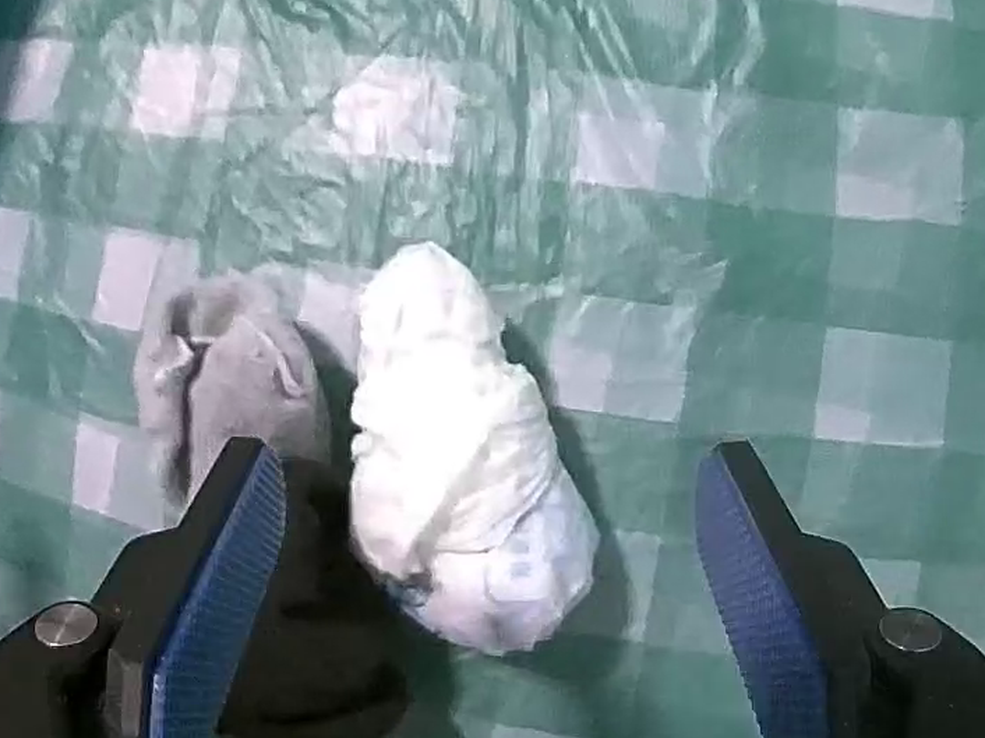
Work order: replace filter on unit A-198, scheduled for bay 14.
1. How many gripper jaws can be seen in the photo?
Two jaws
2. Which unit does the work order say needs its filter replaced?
The work order says unit A-198 needs its filter replaced.
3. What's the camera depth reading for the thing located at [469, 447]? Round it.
The thing located at [469, 447] sits about 18 centimeters away.
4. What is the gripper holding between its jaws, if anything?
Nothing, the jaws are open
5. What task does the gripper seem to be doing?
It seems to be reaching down to pick up a bundled white item from a checked cloth or sheet.
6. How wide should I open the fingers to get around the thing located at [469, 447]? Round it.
About 5 centimeters.
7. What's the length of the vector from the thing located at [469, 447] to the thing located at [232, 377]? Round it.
Best guess: 6 centimeters.
